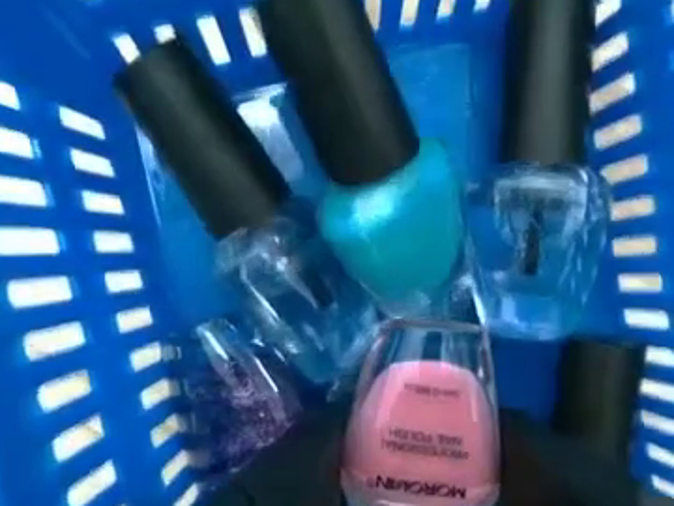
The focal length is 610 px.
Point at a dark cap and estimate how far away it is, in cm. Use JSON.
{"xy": [233, 182], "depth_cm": 10.0}
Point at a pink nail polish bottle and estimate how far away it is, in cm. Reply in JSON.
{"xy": [424, 439], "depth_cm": 9.0}
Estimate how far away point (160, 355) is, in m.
0.116
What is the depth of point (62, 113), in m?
0.097
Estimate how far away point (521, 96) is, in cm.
10.5
